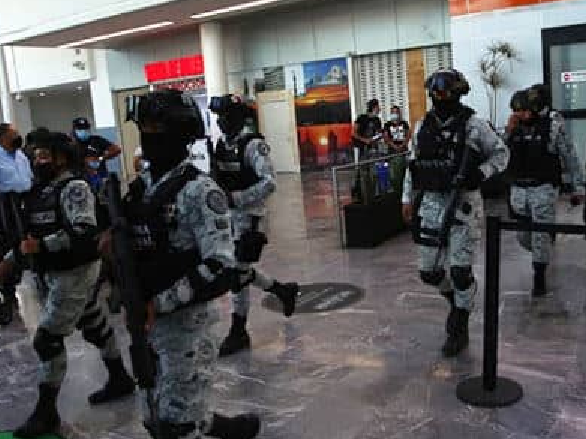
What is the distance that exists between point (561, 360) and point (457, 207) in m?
1.19

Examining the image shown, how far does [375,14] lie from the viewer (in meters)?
14.9

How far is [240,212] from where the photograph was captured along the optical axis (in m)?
4.95

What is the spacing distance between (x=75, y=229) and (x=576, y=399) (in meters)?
2.93

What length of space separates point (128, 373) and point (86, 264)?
3.15 feet

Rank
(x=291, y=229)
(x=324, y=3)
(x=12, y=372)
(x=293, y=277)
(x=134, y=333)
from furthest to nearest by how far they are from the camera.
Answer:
(x=324, y=3)
(x=291, y=229)
(x=293, y=277)
(x=12, y=372)
(x=134, y=333)

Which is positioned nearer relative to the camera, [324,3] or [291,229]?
[291,229]

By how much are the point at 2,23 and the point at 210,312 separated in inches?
670

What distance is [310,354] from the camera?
4.45 m

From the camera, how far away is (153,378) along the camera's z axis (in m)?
2.49

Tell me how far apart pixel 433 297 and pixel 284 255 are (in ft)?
8.93

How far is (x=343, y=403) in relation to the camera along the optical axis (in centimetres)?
363

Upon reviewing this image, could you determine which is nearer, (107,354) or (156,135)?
(156,135)

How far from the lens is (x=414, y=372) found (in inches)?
155

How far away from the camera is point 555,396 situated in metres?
3.43

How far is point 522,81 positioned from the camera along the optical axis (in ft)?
30.5

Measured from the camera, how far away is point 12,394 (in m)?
4.43

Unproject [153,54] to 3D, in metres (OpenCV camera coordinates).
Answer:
(-4.06, -4.88, 18.82)

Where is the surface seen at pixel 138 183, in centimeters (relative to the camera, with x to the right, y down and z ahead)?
(-64, -15, 266)

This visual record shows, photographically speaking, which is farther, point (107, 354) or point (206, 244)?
point (107, 354)

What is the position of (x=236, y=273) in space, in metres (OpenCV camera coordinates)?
(-0.22, 0.21, 2.47)

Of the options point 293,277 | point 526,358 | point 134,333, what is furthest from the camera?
point 293,277

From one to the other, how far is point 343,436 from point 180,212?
1.58m
